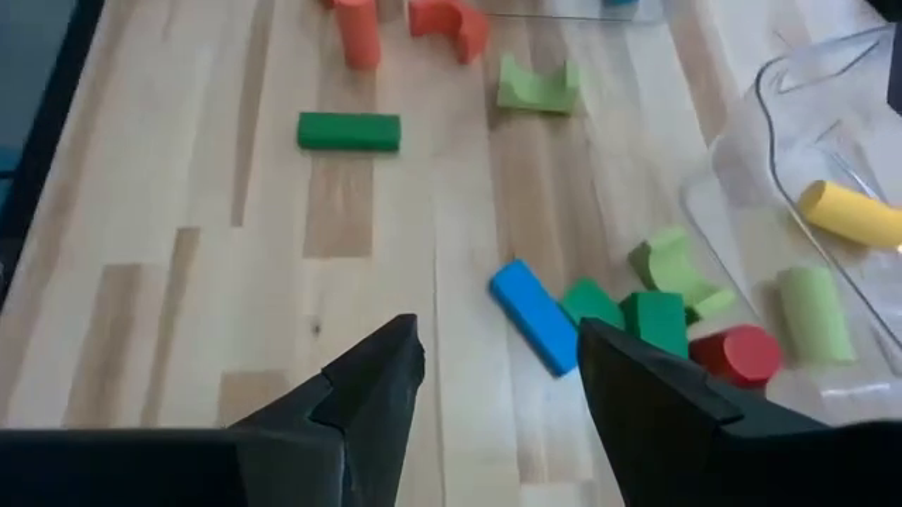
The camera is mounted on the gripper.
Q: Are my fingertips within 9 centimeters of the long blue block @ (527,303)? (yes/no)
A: no
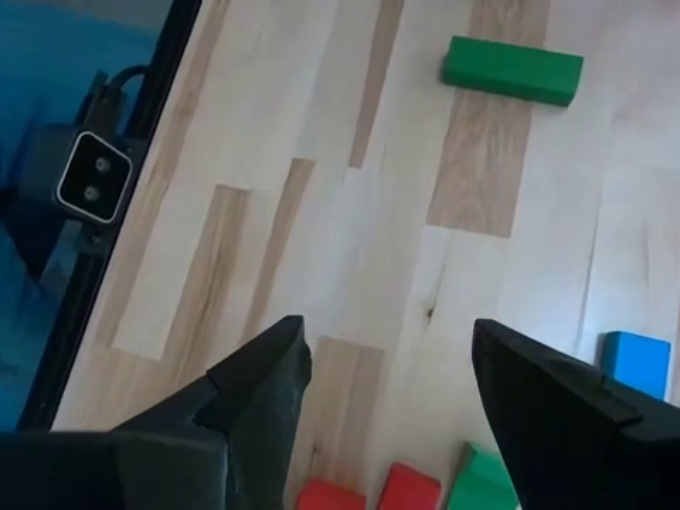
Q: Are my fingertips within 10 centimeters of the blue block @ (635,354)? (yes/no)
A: no
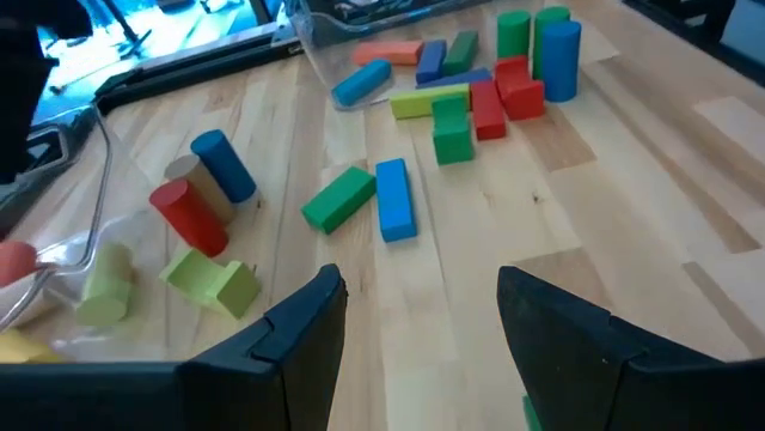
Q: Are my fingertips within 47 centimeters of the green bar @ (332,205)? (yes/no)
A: yes
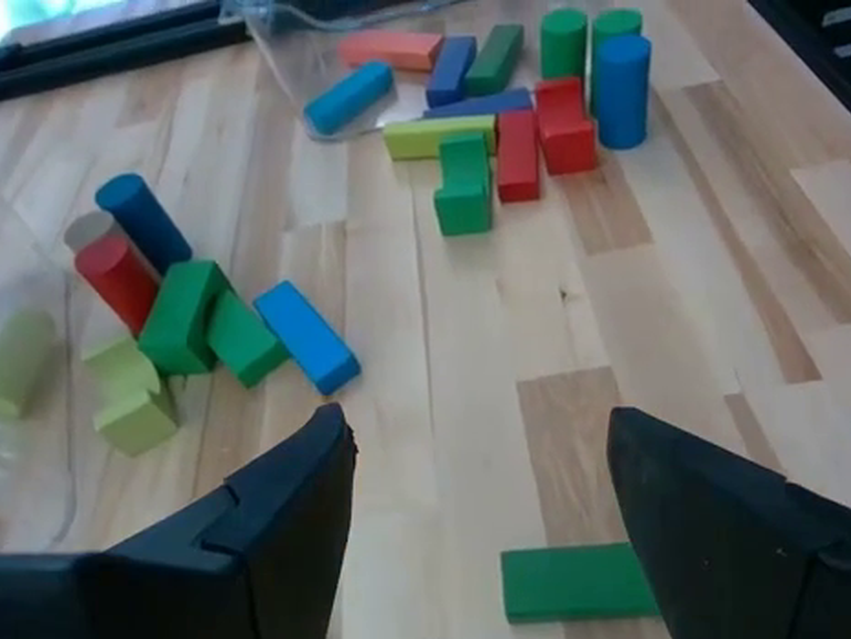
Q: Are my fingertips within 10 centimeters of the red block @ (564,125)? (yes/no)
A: no
